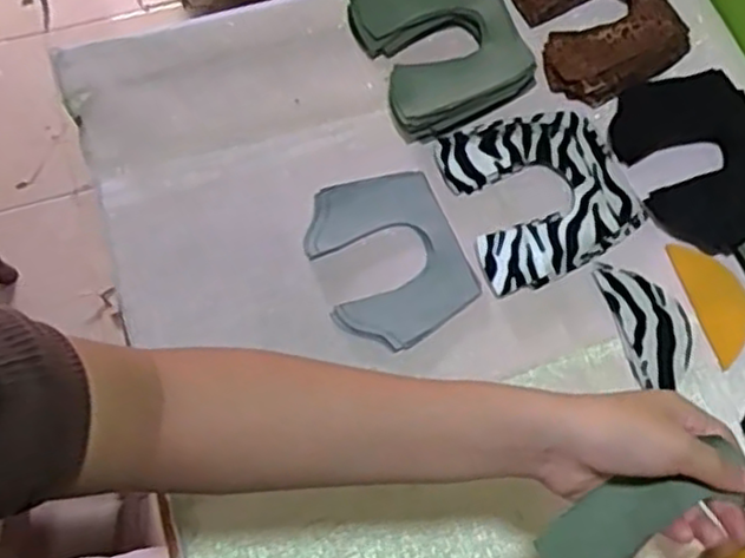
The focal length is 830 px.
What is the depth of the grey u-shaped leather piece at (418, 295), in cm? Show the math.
Edges: (333, 185), (413, 345)
True size ≈ 14.8 cm
Size in the image = √((413 - 333)² + (345 - 185)²) = 179 px
Depth = focal length × true size / size in the image = 830 × 14.8 / 179 = 68.6 cm
